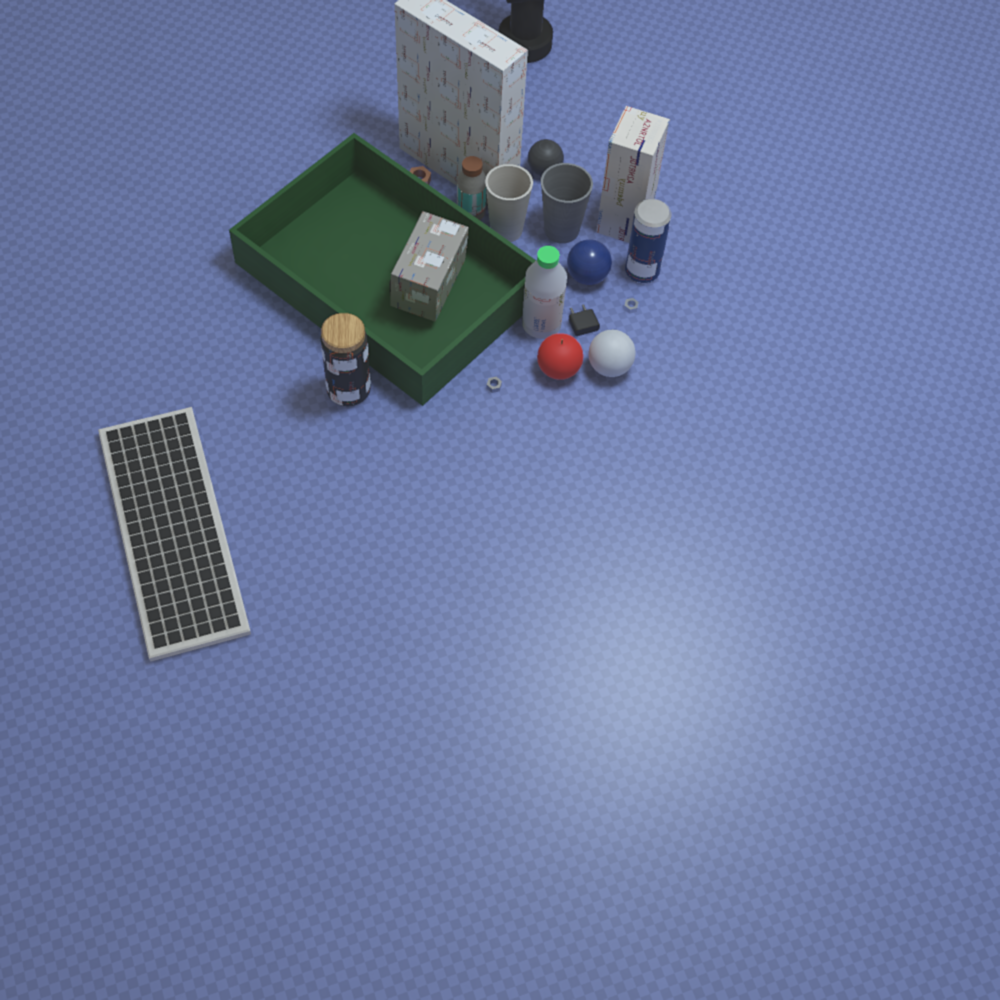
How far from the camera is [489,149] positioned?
214.8 cm

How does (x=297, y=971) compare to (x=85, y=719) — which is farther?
(x=85, y=719)

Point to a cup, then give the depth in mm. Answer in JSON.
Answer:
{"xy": [508, 199], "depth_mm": 2123}

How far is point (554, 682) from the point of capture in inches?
73.29

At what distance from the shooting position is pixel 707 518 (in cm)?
199.0

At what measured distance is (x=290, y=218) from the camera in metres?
2.213

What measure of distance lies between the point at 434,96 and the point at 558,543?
2.292 ft

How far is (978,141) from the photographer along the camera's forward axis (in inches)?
92.83

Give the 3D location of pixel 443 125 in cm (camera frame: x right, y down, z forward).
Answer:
(-8.4, -55.9, 218.4)

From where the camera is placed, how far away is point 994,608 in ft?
6.351

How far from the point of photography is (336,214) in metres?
2.232

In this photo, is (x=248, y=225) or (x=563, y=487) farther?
(x=248, y=225)

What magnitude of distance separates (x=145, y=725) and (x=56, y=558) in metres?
0.272

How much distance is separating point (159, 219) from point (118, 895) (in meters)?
1.026

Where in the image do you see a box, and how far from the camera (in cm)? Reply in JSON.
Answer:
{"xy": [428, 266], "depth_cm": 206.5}

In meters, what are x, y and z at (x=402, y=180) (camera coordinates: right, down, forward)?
(-0.147, -0.480, 2.202)

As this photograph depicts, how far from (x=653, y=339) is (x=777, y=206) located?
1.091 ft

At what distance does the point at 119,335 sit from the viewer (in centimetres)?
210.9

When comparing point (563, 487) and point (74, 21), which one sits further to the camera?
point (74, 21)
